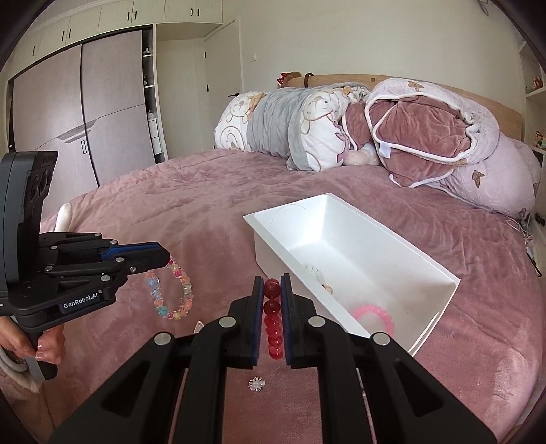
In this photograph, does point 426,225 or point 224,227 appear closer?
point 224,227

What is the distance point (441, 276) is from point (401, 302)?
0.298ft

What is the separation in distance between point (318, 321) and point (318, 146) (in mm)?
734

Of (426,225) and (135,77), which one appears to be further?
(135,77)

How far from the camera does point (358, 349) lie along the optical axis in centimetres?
6.6

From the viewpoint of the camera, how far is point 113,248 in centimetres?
14.0

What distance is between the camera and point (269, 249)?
29.6 centimetres

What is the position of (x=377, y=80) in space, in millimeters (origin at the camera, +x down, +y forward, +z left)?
(-941, 976, -673)

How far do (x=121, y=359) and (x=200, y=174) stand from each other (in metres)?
0.825

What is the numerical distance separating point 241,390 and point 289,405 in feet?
0.194

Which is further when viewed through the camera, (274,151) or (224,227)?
(274,151)

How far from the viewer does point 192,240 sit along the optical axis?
1.225 ft

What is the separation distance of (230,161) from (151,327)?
0.948m

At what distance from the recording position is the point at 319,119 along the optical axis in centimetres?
67.7

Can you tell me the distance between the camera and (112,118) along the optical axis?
142.2cm

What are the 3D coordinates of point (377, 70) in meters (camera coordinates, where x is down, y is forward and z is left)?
(-1.027, 0.963, -0.687)

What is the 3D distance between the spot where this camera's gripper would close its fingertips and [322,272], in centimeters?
24.7

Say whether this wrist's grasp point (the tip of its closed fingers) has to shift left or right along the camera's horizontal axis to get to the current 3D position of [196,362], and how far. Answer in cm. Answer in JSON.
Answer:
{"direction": "left", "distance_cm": 2.7}

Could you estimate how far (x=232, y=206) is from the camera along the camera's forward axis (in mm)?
530

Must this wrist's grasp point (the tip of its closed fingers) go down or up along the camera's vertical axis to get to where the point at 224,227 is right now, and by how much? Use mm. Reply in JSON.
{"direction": "up", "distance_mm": 36}

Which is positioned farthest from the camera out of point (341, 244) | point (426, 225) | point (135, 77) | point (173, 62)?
point (173, 62)

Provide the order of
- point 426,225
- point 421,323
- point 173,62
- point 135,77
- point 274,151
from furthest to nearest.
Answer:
point 173,62
point 135,77
point 274,151
point 426,225
point 421,323

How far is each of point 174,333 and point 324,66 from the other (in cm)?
176.3

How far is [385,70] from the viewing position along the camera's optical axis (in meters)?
0.920

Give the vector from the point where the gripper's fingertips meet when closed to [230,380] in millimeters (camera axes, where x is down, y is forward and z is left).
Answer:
(149, 72, 53)

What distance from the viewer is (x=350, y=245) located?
1.200 ft

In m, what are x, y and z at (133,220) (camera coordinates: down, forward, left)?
(-0.019, 0.539, 0.425)
